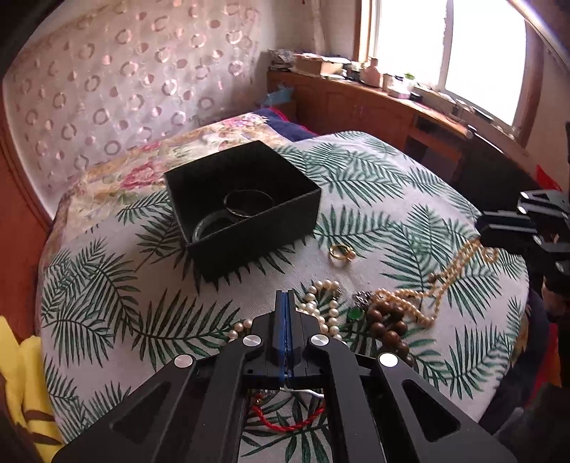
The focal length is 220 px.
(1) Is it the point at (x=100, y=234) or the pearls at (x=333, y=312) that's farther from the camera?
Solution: the point at (x=100, y=234)
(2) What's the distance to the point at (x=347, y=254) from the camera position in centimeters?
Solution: 21.4 cm
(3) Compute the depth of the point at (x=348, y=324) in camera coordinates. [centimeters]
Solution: 17.3 cm
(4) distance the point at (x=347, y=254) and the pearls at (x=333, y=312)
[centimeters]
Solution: 6.5 cm
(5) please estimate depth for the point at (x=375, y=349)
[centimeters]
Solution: 15.7 cm
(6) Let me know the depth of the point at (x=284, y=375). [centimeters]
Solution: 6.9 cm
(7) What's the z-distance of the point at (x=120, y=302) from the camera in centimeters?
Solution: 17.6 cm
